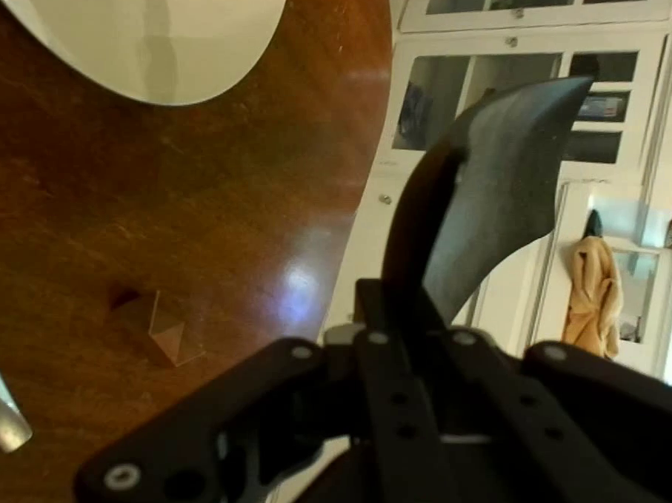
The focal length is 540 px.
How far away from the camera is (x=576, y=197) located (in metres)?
1.732

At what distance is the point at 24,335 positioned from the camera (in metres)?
0.250

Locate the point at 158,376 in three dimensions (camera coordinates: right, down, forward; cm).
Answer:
(-11.2, 7.9, 33.4)

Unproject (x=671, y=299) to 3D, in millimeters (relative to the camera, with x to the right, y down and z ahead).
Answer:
(1074, 155, 1858)

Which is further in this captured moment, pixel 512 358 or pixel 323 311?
pixel 323 311

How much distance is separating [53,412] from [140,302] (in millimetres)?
71

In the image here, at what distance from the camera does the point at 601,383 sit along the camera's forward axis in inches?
4.51

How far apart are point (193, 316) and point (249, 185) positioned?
10.1cm

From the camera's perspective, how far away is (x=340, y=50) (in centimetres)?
46.1

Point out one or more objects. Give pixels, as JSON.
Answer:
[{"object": "long curved leaf-like tray", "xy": [498, 174]}]

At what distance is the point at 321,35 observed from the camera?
0.433 meters

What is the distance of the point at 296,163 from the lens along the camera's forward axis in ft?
1.413

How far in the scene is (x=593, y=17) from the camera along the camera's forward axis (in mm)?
1862

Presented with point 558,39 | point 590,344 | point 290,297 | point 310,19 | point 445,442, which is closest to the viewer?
point 445,442

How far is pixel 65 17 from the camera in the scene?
0.733 feet

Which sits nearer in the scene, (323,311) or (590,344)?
(323,311)

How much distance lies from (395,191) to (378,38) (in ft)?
4.963

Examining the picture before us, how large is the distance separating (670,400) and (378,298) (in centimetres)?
7.0
